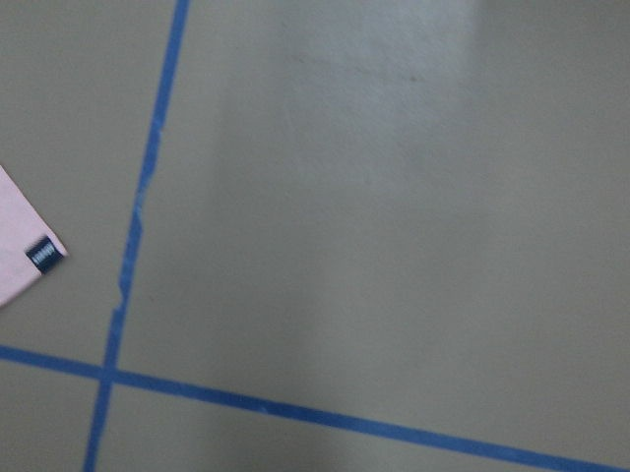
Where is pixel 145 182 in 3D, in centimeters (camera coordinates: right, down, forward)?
(-12.2, -3.7, 32.5)

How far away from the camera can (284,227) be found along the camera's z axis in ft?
1.05

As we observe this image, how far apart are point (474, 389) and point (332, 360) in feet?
0.33

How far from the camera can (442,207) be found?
31.9cm

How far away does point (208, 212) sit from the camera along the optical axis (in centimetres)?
32.2

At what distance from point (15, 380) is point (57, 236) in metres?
0.11

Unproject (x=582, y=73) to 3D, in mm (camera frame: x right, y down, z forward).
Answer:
(188, -114, 321)

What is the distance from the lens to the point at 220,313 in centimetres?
31.9

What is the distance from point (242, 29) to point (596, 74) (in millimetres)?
253

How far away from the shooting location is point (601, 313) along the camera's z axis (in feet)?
1.03

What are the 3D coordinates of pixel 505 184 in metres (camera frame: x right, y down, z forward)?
(0.132, -0.035, 0.319)

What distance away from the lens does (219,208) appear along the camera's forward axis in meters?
0.32

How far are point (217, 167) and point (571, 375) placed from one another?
11.25 inches

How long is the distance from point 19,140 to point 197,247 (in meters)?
0.15

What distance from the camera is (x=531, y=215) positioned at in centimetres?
31.8

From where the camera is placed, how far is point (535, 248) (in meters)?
0.32

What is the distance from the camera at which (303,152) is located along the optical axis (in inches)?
12.71

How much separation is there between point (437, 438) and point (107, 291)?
0.25 meters
